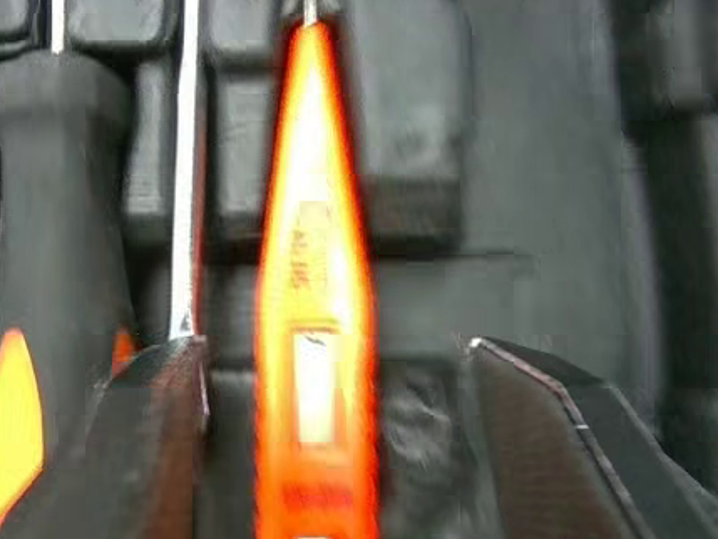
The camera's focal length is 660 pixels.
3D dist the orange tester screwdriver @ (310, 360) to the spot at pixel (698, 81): 8.1 centimeters
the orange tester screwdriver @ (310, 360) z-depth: 9.8 centimeters
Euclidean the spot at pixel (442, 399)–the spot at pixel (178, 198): 5.6 centimeters
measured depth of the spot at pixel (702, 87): 11.6 centimeters
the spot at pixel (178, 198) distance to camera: 10.6 centimeters
